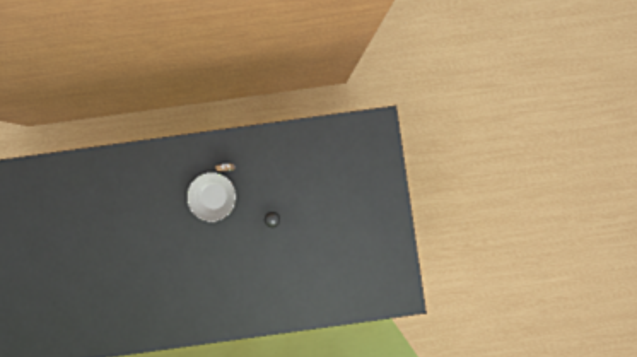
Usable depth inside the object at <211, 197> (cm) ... 3.4 centimeters
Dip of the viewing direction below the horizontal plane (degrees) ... 87°
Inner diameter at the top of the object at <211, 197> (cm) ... 12.2 centimeters
